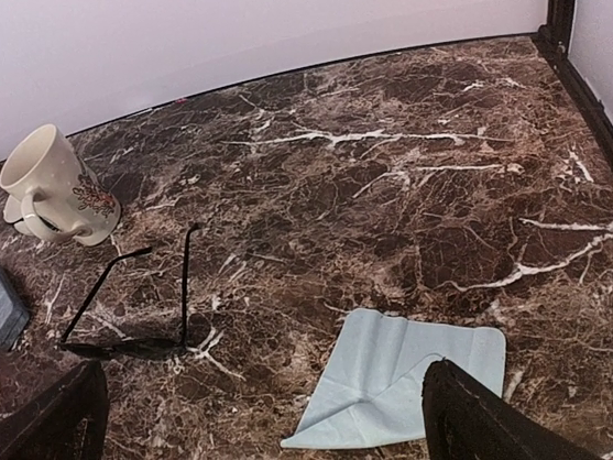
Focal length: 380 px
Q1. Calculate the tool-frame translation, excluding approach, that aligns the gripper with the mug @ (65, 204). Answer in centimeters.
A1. 21.9 centimeters to the left, 8.3 centimeters down

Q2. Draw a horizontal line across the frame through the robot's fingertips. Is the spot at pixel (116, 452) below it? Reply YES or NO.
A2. YES

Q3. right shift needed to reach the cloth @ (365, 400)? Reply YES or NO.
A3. YES

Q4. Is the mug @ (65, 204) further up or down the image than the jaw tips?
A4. up

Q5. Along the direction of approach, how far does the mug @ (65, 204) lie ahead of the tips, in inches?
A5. 10.8 inches

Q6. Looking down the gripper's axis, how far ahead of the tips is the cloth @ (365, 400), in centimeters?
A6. 8.9 centimeters

